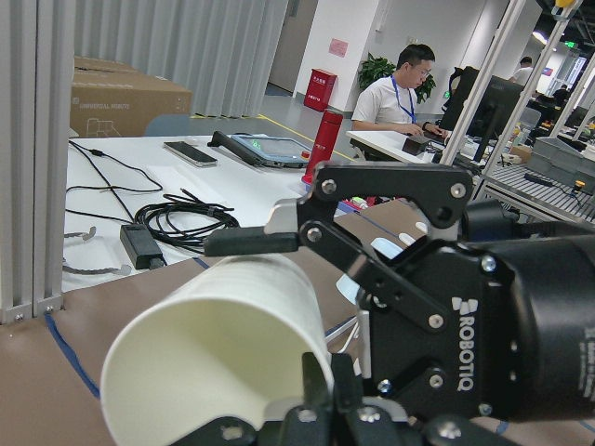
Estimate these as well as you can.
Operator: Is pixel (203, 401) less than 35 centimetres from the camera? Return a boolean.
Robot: true
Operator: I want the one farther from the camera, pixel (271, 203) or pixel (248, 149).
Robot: pixel (248, 149)
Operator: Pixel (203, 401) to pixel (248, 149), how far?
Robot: approximately 126.2 centimetres
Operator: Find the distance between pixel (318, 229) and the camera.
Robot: approximately 16.2 centimetres
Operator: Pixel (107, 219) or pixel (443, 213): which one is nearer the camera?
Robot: pixel (443, 213)
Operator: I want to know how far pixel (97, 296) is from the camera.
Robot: approximately 53.6 centimetres
